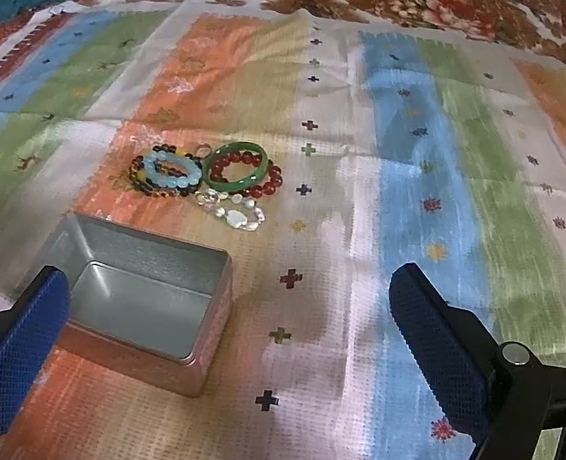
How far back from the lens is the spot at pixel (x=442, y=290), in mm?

Somewhere near 356 mm.

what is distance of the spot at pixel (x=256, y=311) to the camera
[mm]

Approximately 329 mm.

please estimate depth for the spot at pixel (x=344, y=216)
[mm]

Close to 399 mm.

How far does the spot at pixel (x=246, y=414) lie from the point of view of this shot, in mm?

The spot at pixel (x=246, y=414) sits about 262 mm away.

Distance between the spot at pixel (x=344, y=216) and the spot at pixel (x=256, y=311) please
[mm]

Best guess: 134 mm.

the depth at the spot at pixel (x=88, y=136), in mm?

It's roughly 443 mm from the lens.

